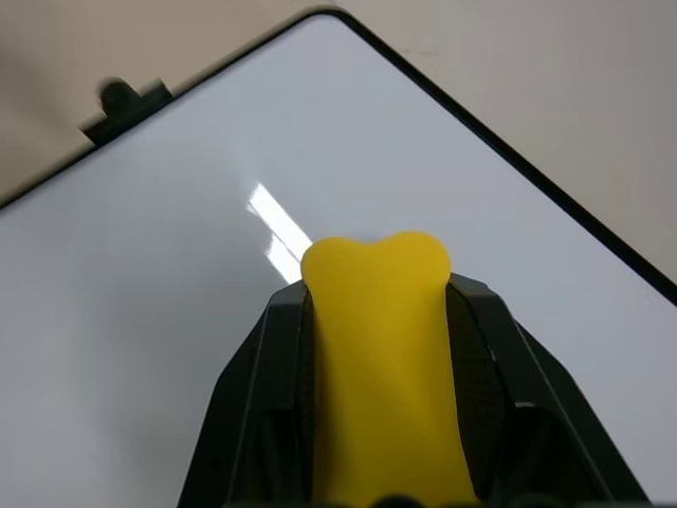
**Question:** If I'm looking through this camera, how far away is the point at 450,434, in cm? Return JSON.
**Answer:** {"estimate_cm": 7.9}

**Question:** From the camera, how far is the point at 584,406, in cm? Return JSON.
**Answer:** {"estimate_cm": 6.3}

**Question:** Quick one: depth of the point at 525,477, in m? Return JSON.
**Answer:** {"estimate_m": 0.064}

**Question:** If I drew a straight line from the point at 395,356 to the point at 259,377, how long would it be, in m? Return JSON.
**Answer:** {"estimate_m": 0.031}

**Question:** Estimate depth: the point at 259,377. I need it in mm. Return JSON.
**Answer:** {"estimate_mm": 65}

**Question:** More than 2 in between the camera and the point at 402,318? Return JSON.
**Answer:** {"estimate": true}

